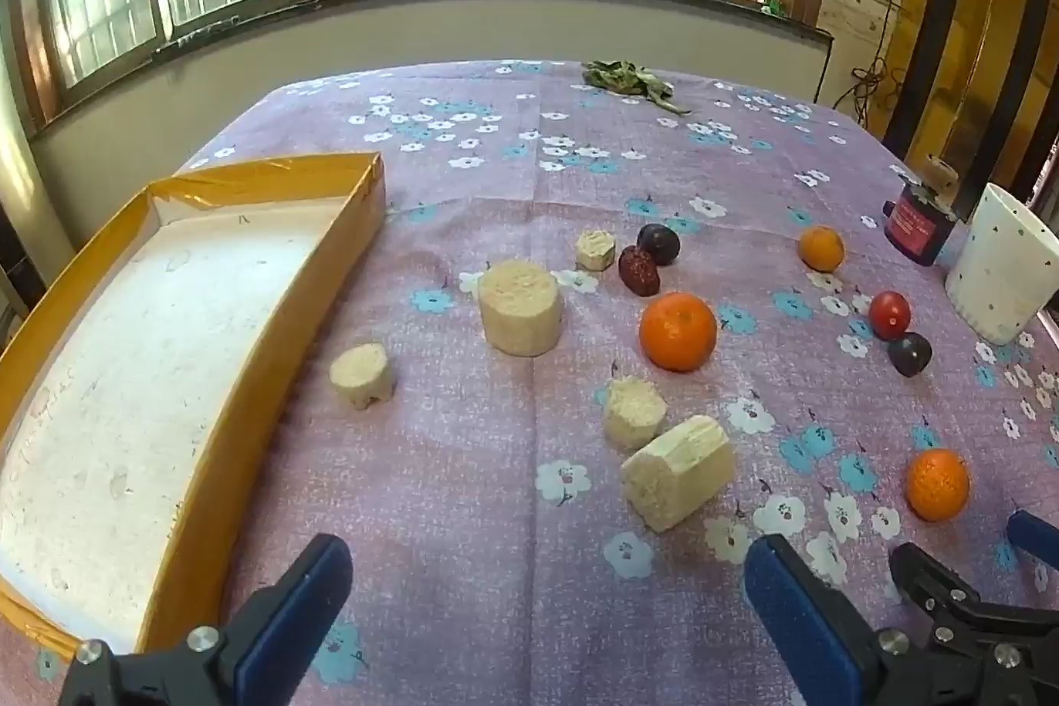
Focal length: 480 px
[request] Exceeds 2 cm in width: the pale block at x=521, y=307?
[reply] Yes.
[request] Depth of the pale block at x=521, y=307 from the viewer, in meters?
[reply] 0.198 m.
